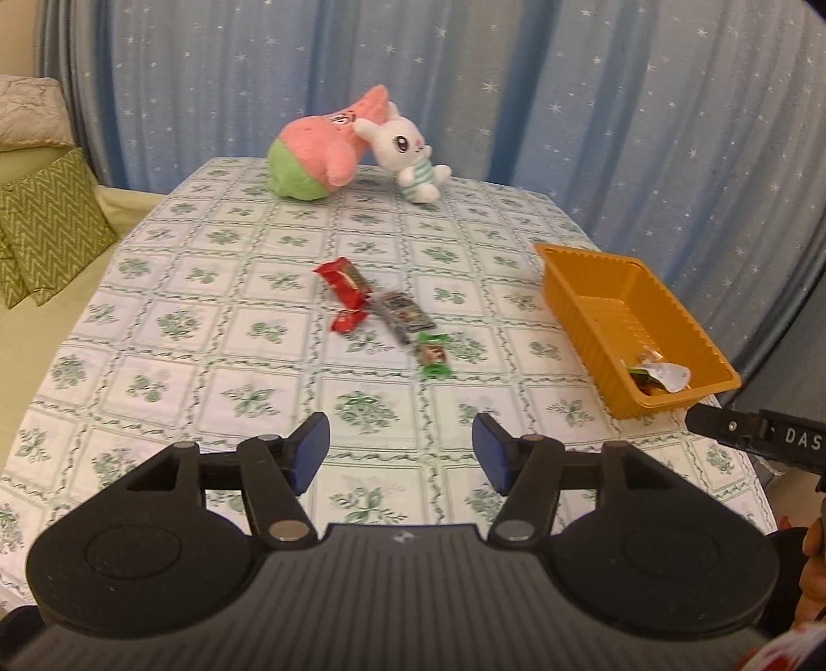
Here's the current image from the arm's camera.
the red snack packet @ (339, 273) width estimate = 3.4 cm
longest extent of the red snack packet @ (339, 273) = 5.9 cm
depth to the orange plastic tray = 51.6 cm
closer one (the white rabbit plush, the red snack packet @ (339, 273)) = the red snack packet
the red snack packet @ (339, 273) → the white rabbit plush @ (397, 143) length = 29.6 cm
